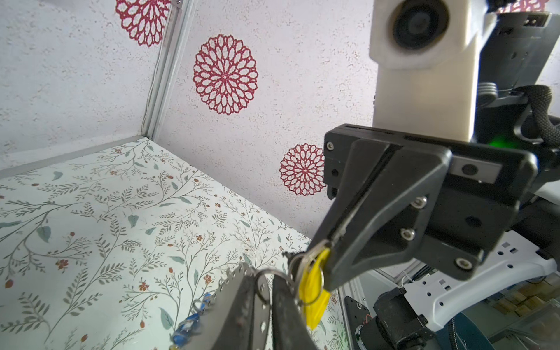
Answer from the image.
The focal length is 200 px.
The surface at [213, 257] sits 0.417 m from the camera.
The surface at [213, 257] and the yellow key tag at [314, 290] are 0.377 m apart.
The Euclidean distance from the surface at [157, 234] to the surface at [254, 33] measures 0.540 m.
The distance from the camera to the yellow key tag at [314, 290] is 0.083 m.
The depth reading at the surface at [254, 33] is 0.550 m.
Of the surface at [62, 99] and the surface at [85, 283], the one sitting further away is the surface at [62, 99].
